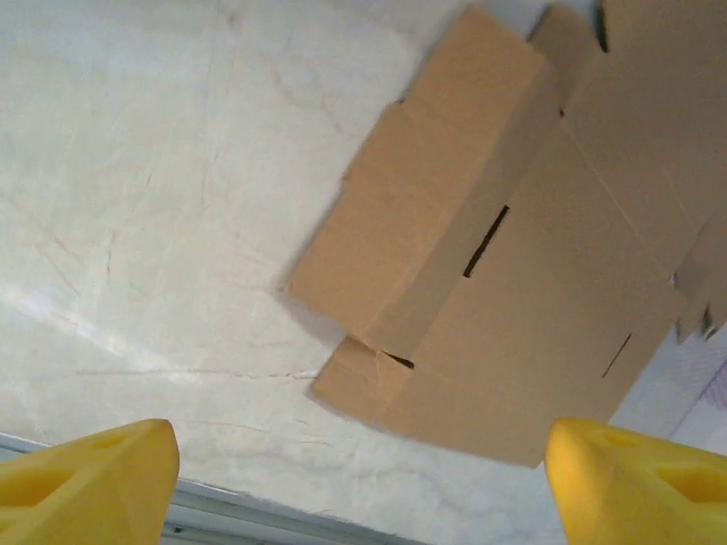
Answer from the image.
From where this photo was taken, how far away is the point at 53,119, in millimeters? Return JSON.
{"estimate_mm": 121}
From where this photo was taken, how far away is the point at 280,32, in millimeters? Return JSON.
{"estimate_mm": 143}
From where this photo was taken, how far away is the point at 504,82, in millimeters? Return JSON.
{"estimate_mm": 177}
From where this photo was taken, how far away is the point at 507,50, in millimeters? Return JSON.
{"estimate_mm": 175}
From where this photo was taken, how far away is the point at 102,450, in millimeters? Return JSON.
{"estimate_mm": 76}
